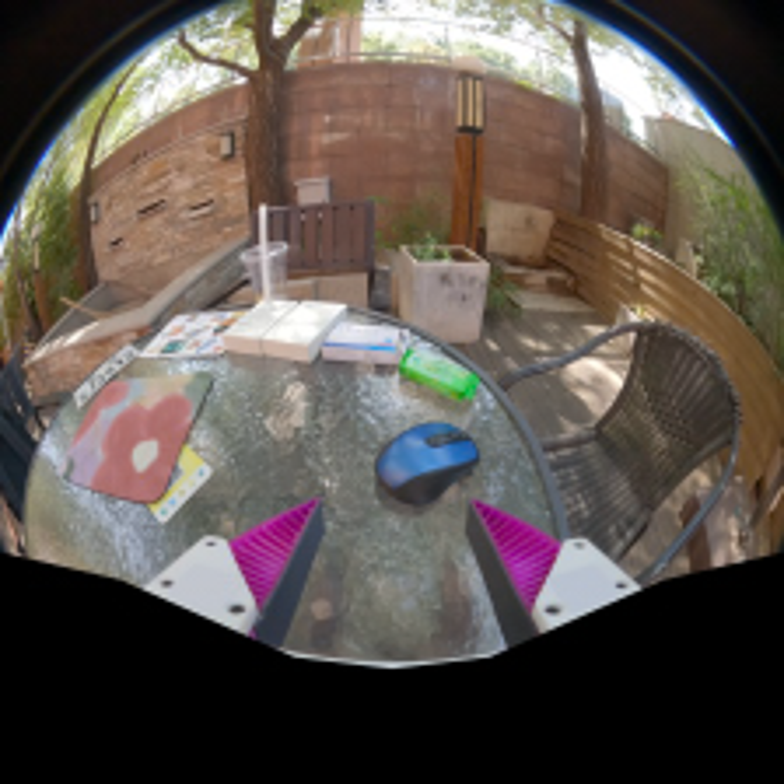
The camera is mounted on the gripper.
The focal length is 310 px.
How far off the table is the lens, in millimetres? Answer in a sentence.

The camera is at 225 millimetres.

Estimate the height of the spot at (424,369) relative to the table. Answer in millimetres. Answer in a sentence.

It's 19 millimetres up.

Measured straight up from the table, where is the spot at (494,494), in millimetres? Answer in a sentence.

Its height is 0 millimetres.

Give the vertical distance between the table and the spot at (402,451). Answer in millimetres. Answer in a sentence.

Its height is 28 millimetres.

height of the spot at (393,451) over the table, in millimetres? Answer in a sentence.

It's 26 millimetres up.

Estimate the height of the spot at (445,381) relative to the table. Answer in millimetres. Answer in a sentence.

It's 16 millimetres up.

